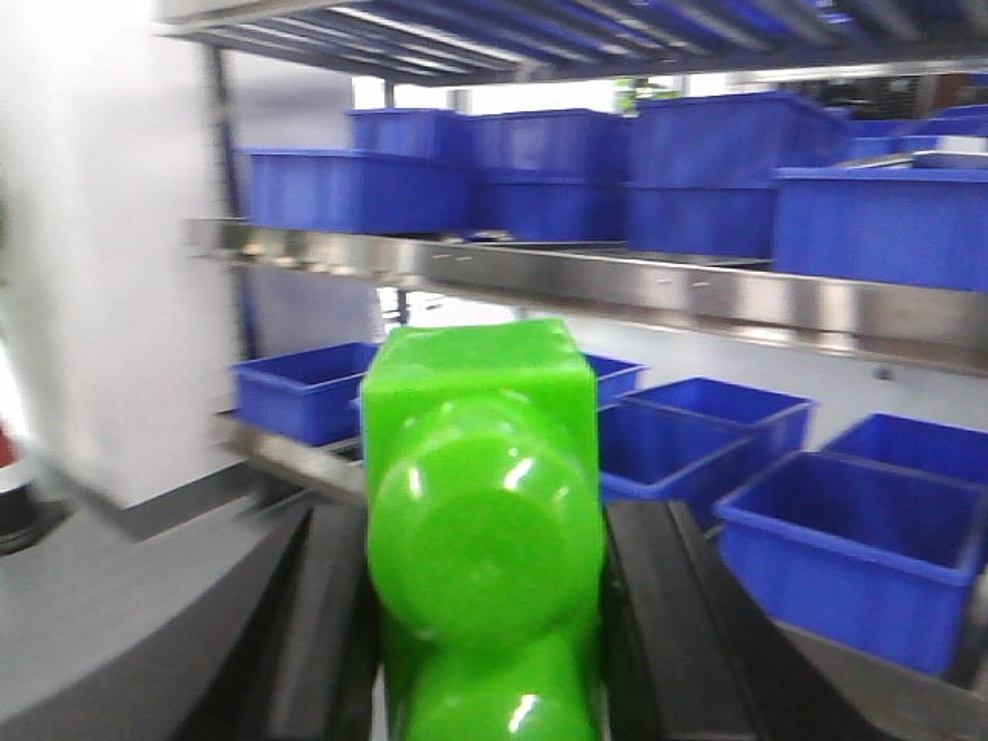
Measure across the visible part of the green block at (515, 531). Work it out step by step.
Real span ≈ 3.1 cm
Edge pixels: (367, 538), (606, 528)
Apparent span = √((606 − 367)² + (538 − 528)²) = 239 px
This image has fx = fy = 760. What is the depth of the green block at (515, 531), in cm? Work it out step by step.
Distance from the camera = focal length × real span / apparent span = 760 × 3.1 / 239 = 9.9 cm
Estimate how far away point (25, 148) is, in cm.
197.4
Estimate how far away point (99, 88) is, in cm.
189.2
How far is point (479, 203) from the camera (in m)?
1.980
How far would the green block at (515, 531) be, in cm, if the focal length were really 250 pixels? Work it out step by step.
Distance from the camera = focal length × real span / apparent span = 250 × 3.1 / 239 = 3.2 cm
